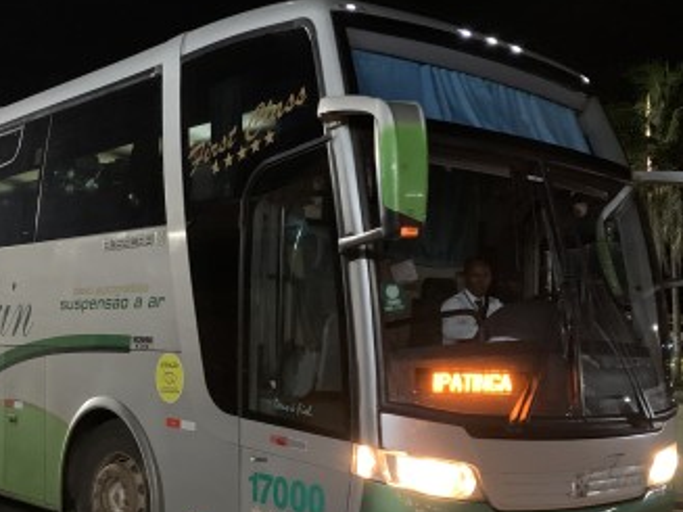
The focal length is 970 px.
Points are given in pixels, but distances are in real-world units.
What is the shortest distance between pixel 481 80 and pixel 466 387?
2063mm

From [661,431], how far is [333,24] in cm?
294

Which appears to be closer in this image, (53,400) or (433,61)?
(433,61)

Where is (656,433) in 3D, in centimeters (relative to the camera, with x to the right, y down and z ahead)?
(177, 101, 561)

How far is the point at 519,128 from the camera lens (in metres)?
5.94

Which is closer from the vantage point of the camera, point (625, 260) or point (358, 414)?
point (358, 414)

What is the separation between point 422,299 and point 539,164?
3.60 ft

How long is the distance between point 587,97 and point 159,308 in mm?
3206

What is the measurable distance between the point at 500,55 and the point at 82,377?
353cm

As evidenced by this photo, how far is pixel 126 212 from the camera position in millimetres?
6461

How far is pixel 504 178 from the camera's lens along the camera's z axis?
5.80 metres

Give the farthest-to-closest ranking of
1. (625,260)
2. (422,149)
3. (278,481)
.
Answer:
(625,260) → (278,481) → (422,149)

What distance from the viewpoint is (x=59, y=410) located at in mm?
6853

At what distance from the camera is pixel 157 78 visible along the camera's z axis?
6429mm

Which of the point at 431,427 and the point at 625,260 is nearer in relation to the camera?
the point at 431,427

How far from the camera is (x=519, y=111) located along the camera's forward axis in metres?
6.07

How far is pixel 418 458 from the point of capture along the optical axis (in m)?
4.72

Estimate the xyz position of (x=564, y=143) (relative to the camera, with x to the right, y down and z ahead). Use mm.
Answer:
(1391, -702, 6285)

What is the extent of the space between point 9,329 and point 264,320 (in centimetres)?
305

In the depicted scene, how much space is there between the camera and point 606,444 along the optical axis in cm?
525

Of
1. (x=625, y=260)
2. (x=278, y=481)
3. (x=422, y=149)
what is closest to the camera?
(x=422, y=149)

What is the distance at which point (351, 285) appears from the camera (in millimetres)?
4866

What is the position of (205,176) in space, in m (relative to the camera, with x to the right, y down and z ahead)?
(-0.82, -0.48, 5.85)
